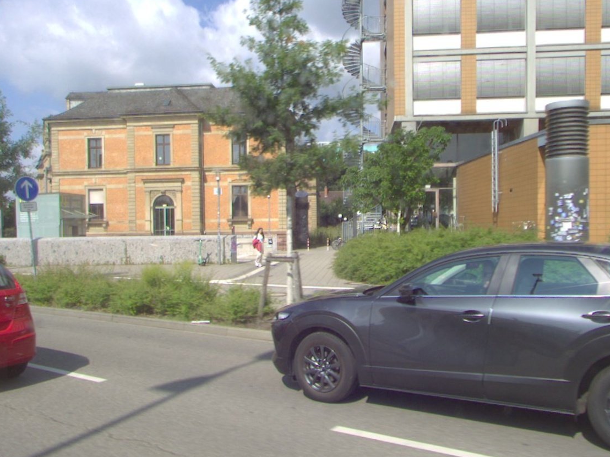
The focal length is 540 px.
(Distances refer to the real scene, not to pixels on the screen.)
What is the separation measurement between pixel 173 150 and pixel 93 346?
3774cm

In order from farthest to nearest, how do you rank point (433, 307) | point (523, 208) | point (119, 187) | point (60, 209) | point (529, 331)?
point (119, 187)
point (60, 209)
point (523, 208)
point (433, 307)
point (529, 331)

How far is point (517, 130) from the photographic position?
3201cm

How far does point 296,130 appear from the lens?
9163mm

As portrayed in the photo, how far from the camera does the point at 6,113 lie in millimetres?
15929

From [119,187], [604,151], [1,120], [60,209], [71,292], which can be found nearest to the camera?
[71,292]

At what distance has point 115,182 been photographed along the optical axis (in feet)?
149

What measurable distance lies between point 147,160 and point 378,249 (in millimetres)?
32549

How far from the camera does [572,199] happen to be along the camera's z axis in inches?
485

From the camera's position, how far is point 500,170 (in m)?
25.4

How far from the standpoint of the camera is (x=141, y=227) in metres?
44.4

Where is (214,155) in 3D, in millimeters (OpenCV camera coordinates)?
(-7440, -5778, 44573)

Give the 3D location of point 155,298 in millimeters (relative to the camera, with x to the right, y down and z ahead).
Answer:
(-2963, 1337, 10661)

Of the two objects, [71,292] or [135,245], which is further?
[135,245]

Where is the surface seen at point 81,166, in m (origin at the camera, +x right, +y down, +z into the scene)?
(-18.89, -5.03, 45.74)

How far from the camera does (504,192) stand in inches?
983

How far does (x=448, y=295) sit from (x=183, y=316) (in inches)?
255

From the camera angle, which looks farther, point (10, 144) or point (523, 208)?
point (523, 208)

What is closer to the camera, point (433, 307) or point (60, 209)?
point (433, 307)

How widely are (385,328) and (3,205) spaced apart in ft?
51.2

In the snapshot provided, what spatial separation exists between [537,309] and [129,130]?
44158 mm

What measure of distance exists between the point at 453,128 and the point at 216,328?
85.5 feet

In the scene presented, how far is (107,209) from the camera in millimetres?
45451
